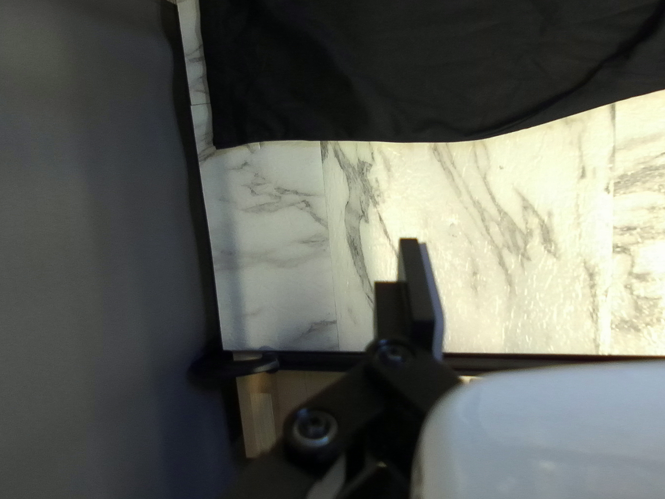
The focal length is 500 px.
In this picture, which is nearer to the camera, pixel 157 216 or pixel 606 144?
pixel 606 144

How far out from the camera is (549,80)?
493mm

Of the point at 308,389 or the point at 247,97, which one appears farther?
the point at 308,389

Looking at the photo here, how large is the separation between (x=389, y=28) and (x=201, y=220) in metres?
0.314

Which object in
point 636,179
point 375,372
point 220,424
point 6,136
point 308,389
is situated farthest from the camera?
point 220,424

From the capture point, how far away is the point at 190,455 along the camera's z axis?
2.074 ft

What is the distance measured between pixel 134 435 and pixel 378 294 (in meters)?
0.507

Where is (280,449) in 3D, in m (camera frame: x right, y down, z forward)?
(-0.009, 0.037, 0.091)

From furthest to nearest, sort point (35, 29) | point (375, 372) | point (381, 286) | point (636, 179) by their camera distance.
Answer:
point (636, 179), point (35, 29), point (381, 286), point (375, 372)

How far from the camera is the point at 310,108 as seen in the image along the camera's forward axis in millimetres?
565

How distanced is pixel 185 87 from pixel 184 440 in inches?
16.87

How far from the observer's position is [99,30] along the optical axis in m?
0.508

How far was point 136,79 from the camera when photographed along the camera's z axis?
1.823ft

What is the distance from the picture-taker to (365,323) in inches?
23.52

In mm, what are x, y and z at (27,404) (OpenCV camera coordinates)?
(-254, 130, 424)

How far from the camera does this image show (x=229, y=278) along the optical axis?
2.083 ft

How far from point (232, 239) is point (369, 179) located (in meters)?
0.187

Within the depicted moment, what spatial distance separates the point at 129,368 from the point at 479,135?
1.460 ft

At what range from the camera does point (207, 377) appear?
630 mm

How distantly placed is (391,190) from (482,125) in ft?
0.386

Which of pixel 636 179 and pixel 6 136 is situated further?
pixel 636 179

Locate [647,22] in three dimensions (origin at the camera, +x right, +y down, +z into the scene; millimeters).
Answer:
(297, -213, 460)

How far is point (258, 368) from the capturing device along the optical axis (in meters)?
0.612
